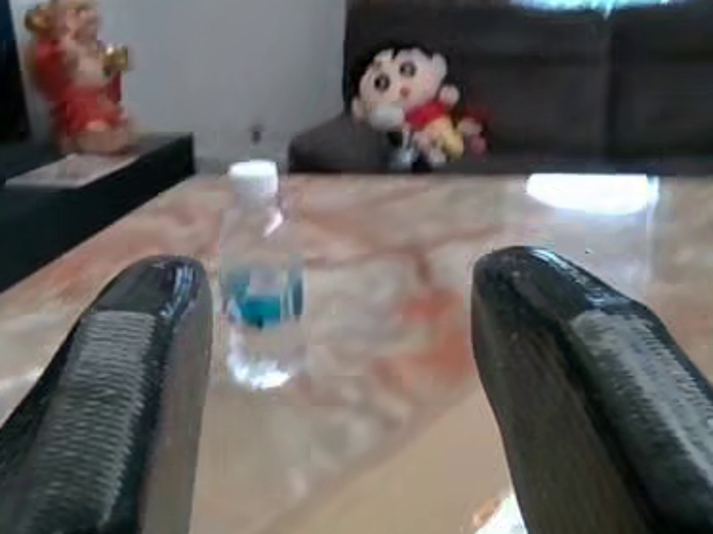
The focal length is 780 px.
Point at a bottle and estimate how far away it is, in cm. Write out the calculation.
Position in the image: (262, 252)
Edge pixels: (258, 160), (263, 387)
Apparent span = √((263 − 258)² + (387 − 160)²) = 227 px
True span ≈ 14.1 cm
Depth = focal length × true span / apparent span = 780 × 14.1 / 227 = 48.4 cm
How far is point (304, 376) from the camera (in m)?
0.494
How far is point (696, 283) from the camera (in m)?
0.608
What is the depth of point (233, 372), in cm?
49.6
